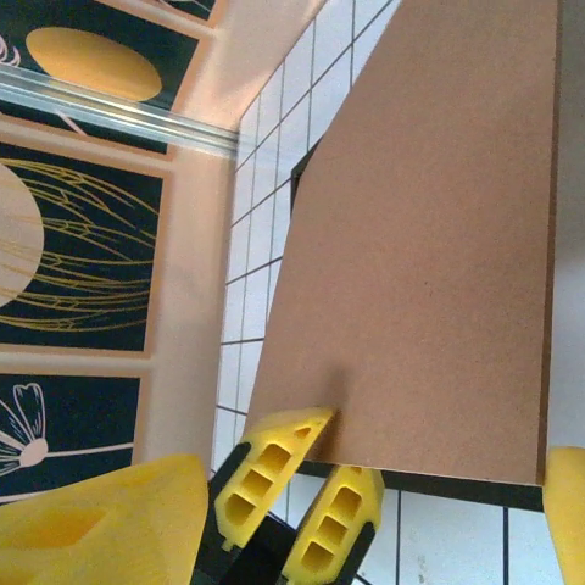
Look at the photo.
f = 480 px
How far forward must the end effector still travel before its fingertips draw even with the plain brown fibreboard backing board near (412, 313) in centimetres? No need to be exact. 8 cm.
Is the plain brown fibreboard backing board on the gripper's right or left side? Right!
